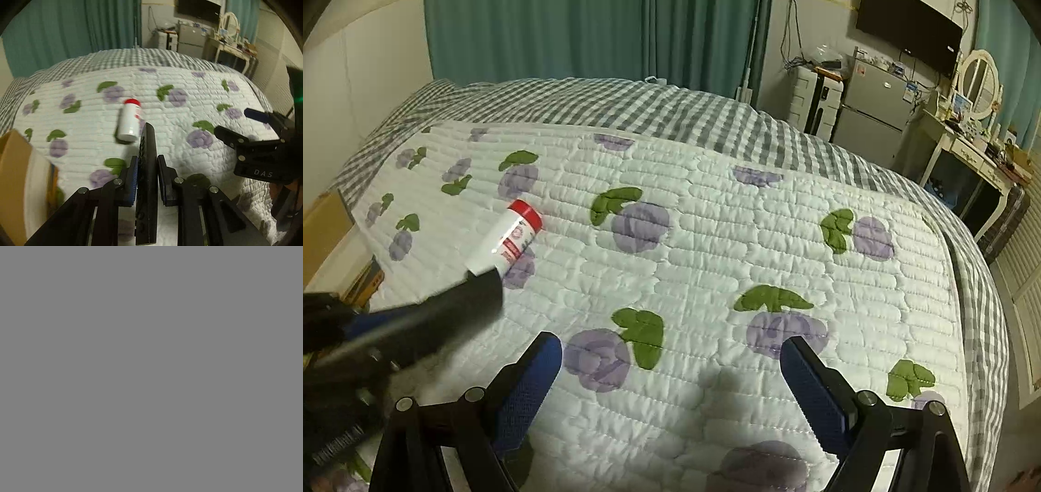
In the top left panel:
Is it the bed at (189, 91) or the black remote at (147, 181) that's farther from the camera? the bed
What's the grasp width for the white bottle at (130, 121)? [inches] approximately 1.6 inches
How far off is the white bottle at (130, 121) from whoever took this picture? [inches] approximately 7.6 inches
